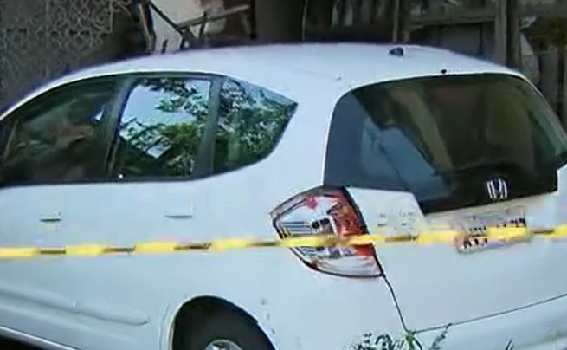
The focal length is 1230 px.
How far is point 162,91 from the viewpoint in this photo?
5.73 metres

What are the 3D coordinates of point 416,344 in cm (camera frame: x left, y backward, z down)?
(-52, -483, 66)

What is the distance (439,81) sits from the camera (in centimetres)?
526

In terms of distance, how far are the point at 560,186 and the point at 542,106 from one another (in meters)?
0.42

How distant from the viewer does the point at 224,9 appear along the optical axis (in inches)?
340

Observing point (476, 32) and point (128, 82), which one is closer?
point (128, 82)

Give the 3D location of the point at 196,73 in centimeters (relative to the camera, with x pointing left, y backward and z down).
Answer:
(39, -557, -46)

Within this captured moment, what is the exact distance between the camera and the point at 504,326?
5.05 meters

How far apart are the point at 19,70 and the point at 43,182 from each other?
2.84 m

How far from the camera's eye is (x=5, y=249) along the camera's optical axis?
6.24m

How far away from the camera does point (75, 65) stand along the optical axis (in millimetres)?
8783

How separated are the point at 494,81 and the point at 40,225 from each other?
7.61ft

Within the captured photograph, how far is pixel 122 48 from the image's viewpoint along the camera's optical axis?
8770 millimetres

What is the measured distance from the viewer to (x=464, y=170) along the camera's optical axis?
16.6 feet

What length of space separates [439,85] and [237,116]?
2.85 feet

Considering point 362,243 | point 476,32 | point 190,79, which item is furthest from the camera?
point 476,32

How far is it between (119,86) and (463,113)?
172 centimetres

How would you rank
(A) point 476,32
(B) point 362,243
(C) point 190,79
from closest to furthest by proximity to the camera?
(B) point 362,243 < (C) point 190,79 < (A) point 476,32

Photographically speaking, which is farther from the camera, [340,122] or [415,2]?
[415,2]

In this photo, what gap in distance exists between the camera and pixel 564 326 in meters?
5.30

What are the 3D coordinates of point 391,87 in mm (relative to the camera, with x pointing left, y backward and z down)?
(-450, -5135, -366)

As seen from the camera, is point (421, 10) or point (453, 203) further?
point (421, 10)

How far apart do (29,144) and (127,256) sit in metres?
1.15
